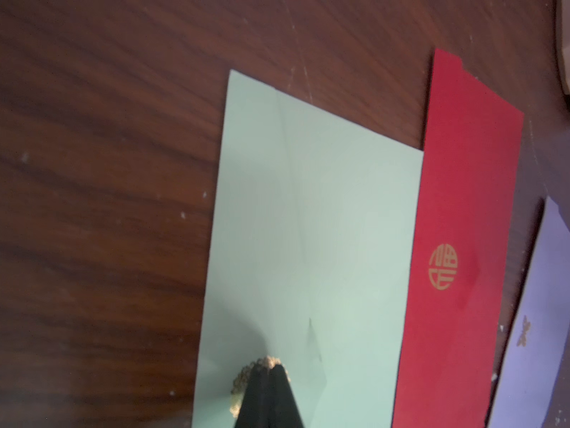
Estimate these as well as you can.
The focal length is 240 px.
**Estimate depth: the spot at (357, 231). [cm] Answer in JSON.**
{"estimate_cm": 11.8}

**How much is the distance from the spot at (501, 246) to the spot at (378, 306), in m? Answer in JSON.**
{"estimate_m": 0.127}

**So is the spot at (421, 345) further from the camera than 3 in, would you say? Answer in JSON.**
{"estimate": true}

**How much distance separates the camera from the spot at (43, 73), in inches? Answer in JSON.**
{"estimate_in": 2.4}

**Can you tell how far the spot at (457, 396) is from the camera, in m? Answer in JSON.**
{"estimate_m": 0.166}

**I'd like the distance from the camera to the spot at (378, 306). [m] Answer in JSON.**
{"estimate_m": 0.127}

